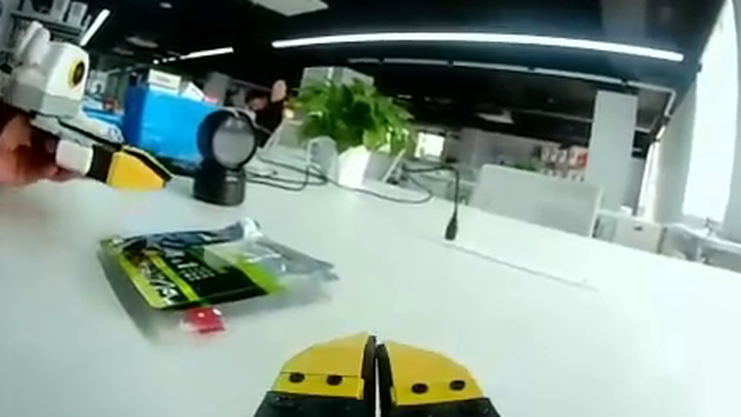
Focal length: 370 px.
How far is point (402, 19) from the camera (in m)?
4.325
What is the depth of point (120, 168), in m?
0.237
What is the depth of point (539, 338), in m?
0.252
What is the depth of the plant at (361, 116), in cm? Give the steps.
True size ≈ 31.3 cm
Edge pixels: (303, 116), (411, 116)
Size in the image = 411 - 303 = 108 px
Distance from the camera = focal length · true size / size in the image = 370 · 31.3 / 108 = 107.2 cm
